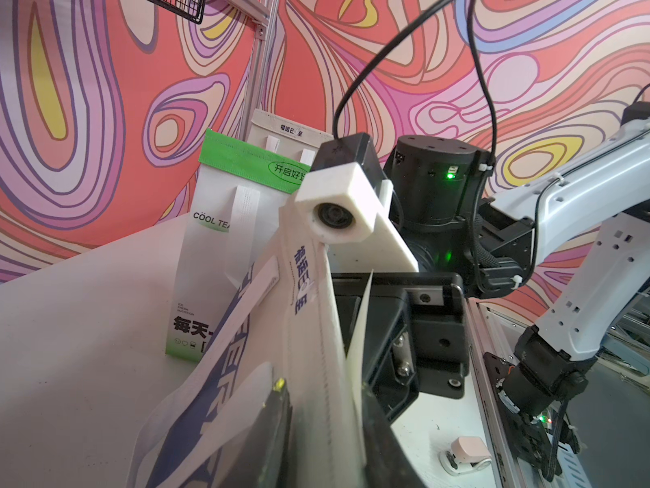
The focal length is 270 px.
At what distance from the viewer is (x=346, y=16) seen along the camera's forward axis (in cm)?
63.0

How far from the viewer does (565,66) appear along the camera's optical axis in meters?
0.551

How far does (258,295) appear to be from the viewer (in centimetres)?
20.1

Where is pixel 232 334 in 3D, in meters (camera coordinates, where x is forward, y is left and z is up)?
(0.210, 0.072, -0.065)

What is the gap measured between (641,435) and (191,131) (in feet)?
3.537

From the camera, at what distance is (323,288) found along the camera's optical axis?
132 mm

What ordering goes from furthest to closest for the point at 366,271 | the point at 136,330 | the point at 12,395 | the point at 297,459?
the point at 136,330
the point at 12,395
the point at 366,271
the point at 297,459

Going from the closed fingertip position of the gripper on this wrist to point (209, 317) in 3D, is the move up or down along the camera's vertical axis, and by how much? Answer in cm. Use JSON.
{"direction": "down", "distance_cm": 3.4}

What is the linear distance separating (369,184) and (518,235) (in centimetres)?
19.2

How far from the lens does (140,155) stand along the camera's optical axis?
1.690 feet

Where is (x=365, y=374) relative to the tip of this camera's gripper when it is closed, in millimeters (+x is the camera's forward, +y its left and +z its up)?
(40, -22, -11)

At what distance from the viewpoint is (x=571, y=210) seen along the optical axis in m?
0.270

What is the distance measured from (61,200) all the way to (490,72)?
833 millimetres

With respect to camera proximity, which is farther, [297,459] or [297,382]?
[297,382]

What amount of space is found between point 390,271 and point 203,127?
2.103 feet

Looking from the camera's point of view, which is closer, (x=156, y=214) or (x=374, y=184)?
(x=374, y=184)

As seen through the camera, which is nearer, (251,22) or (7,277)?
(7,277)

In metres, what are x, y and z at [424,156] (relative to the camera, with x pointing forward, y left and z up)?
(0.206, -0.074, 0.061)

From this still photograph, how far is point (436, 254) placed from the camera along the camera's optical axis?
23.4cm

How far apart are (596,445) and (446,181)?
58.2 cm

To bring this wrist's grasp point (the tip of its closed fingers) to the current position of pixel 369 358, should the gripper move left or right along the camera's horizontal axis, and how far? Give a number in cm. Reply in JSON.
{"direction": "right", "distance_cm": 2.5}

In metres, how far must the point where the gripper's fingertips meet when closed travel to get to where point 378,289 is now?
0.081

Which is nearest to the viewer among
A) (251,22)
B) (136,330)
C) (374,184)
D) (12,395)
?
(374,184)

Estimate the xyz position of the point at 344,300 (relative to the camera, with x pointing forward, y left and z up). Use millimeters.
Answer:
(168, -12, -32)

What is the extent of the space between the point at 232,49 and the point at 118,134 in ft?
1.119

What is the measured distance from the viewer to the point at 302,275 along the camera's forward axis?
0.515ft

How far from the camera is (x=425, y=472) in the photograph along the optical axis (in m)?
0.350
